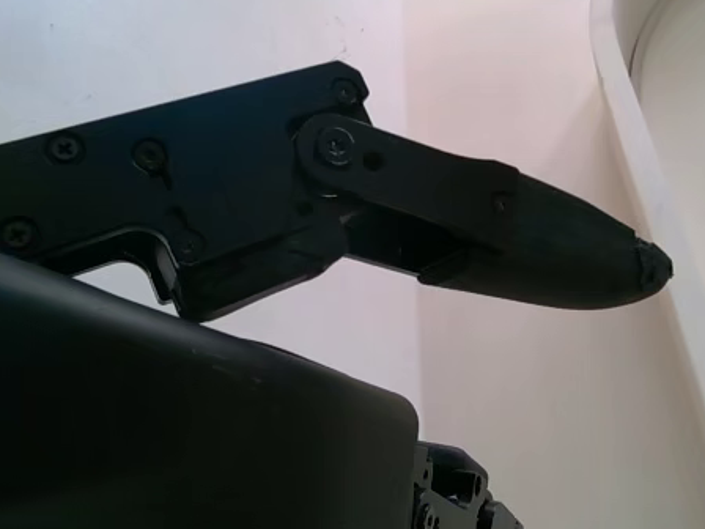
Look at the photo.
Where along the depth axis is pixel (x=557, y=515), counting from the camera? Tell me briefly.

21.5 inches, roughly.

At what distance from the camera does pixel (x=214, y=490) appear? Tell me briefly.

2.6 inches or so.

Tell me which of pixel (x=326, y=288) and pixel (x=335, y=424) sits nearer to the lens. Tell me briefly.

Pixel (x=335, y=424), I think.

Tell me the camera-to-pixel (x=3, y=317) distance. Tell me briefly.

Approximately 2.2 inches.

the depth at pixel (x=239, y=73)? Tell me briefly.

15.5 inches, roughly.

